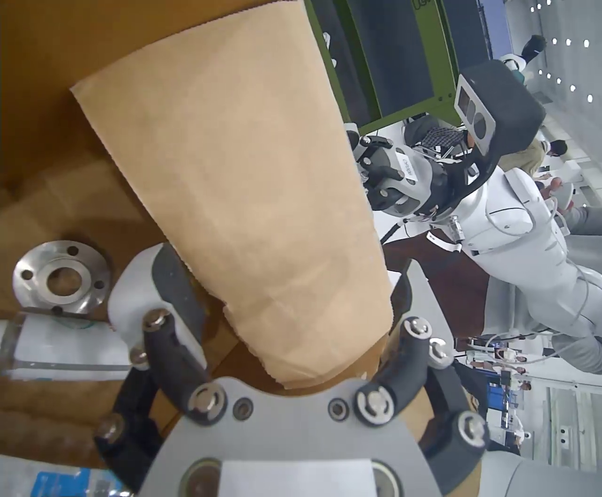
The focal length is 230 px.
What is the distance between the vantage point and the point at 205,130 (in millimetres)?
104

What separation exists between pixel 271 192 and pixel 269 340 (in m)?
0.093

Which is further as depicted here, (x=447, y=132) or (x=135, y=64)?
(x=447, y=132)

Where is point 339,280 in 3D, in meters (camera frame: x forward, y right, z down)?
(0.144, 0.030, 0.019)

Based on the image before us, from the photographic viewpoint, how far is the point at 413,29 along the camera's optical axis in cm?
63.1

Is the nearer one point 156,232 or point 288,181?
point 288,181

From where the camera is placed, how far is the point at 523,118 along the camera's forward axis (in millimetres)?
122

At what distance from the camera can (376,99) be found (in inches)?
38.27

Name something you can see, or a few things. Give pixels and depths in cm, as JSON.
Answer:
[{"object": "metal flange", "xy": [58, 282], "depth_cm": 14.8}]

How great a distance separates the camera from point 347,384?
62mm

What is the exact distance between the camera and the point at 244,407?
5.9 cm

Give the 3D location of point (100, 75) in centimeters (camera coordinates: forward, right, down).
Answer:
(8.4, -7.9, -7.2)

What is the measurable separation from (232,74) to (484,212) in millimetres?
276

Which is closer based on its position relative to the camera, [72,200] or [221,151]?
[221,151]

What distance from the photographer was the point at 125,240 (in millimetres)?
176

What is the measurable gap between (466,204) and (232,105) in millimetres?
247

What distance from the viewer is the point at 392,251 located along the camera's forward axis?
0.920 metres

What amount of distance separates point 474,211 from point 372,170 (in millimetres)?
130
